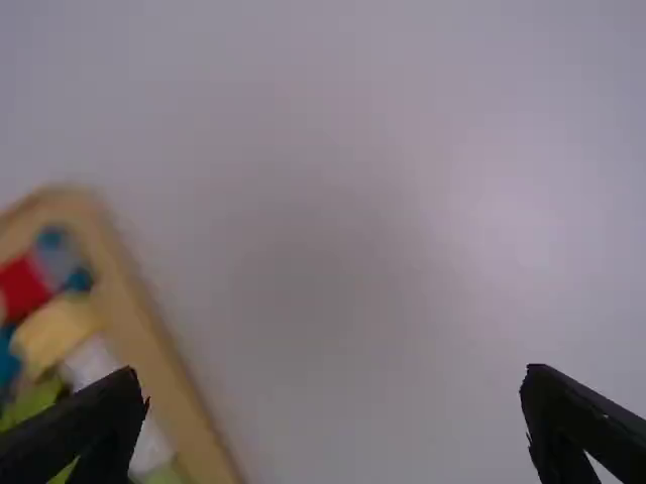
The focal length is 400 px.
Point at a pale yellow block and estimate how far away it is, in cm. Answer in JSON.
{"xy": [64, 323], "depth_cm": 25.7}
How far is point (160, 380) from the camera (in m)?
0.261
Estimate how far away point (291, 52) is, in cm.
22.9
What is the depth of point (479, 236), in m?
0.222
